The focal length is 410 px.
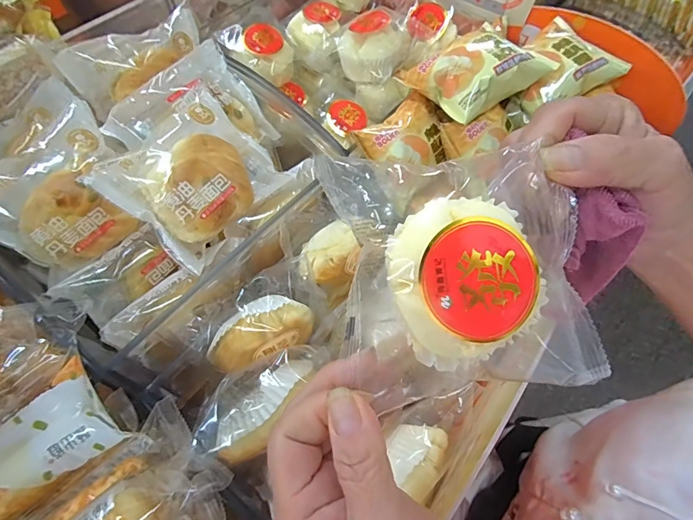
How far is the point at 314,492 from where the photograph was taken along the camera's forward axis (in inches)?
6.70

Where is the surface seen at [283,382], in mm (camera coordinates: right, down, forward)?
(-53, 103, 344)

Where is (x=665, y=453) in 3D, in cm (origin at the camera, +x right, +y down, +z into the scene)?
(17.7, 10.7, 22.6)

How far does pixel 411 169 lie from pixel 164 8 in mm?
335

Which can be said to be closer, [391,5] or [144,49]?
[144,49]

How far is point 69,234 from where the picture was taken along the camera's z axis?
0.368 metres

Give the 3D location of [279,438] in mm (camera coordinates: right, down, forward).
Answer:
(-29, 78, 178)

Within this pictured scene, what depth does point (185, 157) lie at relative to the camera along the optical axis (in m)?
0.378

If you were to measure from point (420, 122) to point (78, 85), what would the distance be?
0.349 metres

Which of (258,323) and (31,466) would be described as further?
(258,323)

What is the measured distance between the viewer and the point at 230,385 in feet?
1.123

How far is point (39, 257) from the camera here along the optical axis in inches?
14.73

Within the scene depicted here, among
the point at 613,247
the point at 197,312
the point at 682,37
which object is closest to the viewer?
the point at 613,247

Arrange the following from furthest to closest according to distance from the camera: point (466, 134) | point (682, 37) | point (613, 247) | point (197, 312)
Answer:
point (682, 37) > point (466, 134) > point (197, 312) > point (613, 247)

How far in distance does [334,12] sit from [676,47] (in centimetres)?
56.3

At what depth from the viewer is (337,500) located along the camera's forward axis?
0.171m

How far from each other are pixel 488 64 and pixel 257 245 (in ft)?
0.948

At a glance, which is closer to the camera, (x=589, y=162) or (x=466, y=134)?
(x=589, y=162)

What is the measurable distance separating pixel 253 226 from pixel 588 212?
30.6cm

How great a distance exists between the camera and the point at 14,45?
1.230ft

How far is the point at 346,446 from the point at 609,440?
200 mm

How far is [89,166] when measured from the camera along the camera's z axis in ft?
1.262

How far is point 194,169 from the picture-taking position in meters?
0.380
